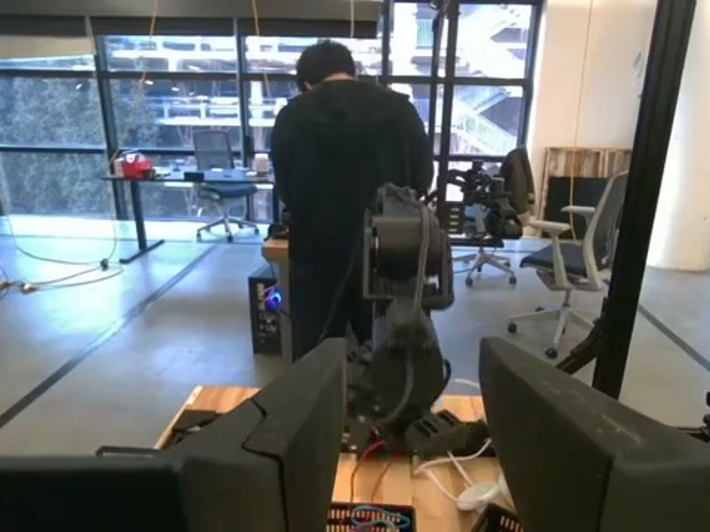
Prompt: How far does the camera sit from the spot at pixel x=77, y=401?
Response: 2425mm

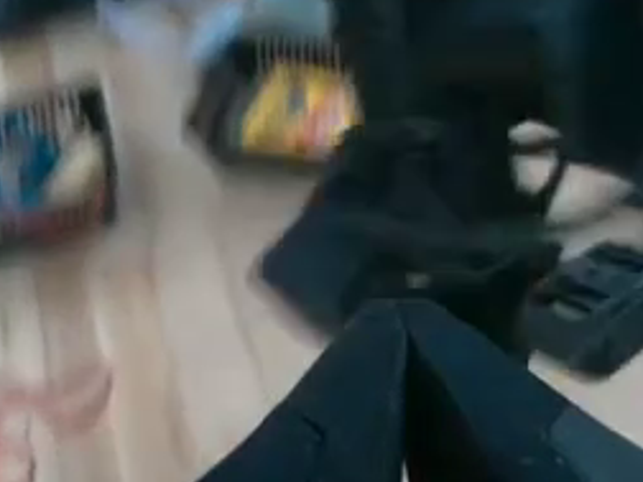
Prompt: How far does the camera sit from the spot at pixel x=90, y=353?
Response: 528mm

